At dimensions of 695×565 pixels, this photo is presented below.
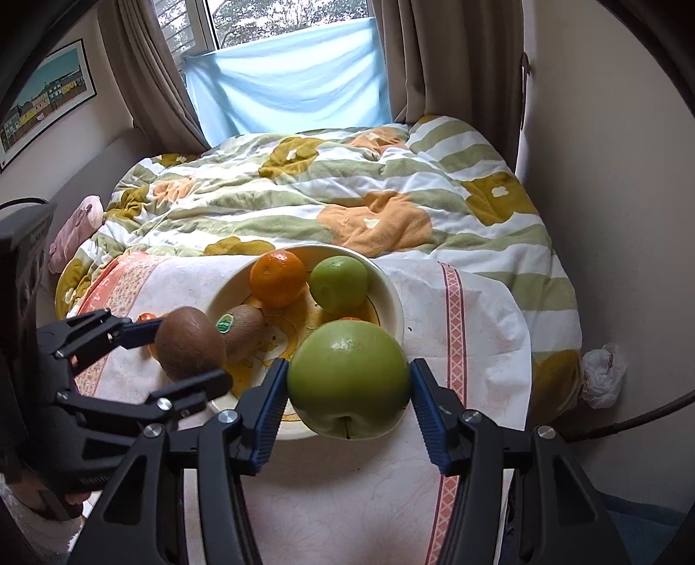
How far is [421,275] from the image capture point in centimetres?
28.0

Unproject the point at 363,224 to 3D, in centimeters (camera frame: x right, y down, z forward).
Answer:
(3.6, -17.0, 61.1)

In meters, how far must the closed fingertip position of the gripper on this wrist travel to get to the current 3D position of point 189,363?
0.093

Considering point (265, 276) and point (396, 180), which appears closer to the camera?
point (265, 276)

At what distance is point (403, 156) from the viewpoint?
0.708 meters

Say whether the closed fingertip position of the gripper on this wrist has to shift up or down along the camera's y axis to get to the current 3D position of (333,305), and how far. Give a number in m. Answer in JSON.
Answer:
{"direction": "up", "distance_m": 0.029}

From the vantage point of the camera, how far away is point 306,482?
17.4 centimetres

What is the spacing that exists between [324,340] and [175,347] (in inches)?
3.85

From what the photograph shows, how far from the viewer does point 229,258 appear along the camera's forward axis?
1.187ft

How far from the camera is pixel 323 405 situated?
93 mm

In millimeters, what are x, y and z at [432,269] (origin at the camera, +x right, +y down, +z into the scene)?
(96, -32, 291)

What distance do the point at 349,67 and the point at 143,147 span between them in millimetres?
1296

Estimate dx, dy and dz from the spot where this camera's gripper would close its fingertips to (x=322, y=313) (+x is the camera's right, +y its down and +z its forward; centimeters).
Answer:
(-2.7, -2.1, 13.2)

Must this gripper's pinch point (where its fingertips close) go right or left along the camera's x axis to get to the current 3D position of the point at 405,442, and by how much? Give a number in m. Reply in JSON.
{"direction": "right", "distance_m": 0.045}

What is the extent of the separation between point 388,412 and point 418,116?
116.7cm

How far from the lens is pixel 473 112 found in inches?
33.64

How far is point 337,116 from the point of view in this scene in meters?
1.163

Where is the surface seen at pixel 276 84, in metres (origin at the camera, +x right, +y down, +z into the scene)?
(-0.381, -1.130, 1.043)

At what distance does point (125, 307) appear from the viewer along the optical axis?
32.4cm

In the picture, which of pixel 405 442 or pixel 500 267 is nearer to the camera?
pixel 405 442

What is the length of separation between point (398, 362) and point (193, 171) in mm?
1328

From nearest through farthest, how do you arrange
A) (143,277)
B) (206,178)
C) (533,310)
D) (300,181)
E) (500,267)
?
(143,277)
(533,310)
(500,267)
(300,181)
(206,178)

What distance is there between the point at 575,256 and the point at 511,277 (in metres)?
0.462

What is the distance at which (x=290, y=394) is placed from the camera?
10.3 centimetres

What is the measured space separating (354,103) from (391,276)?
1265 millimetres

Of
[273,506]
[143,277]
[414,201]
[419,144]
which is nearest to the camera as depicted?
[273,506]

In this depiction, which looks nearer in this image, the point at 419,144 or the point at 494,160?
the point at 494,160
